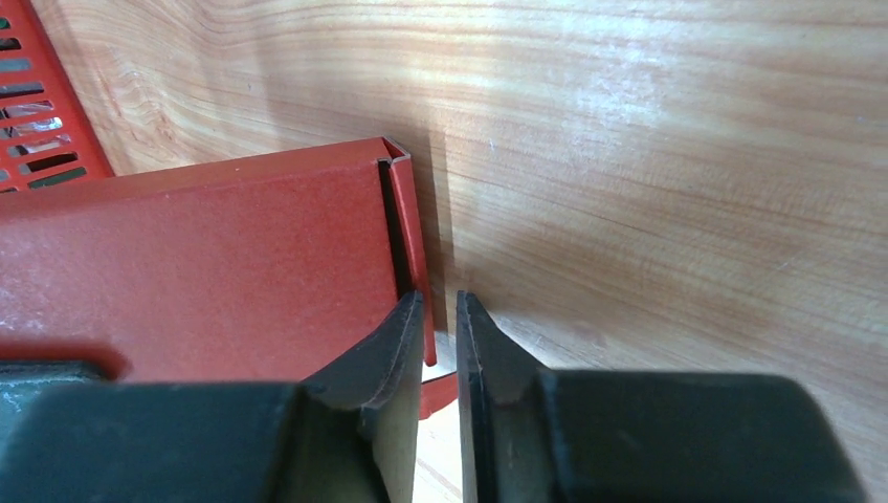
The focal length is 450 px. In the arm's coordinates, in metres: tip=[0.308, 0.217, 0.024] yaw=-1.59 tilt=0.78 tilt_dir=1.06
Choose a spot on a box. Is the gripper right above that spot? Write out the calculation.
Box: at (209, 263)
Spot straight below the gripper: (444, 287)
Error right in the image ≈ -0.034 m
Error up in the image ≈ 0.026 m
Image right, in the arm's axes = (cos(yaw), sin(yaw)) = (cos(-1.59), sin(-1.59)) = (-0.019, -1.000)
Image up, in the arm's axes = (-sin(yaw), cos(yaw)) = (1.000, -0.019)
Move = error right × image right + error up × image up = -0.034 × (-0.019, -1.000) + 0.026 × (1.000, -0.019) = (0.027, 0.034) m
New position = tip + move = (0.308, 0.217) + (0.027, 0.034) = (0.335, 0.251) m
Distance to move = √(0.027² + 0.034²) = 0.043 m
Lined up (within 0.02 m)? 0.043 ≥ 0.02, so no
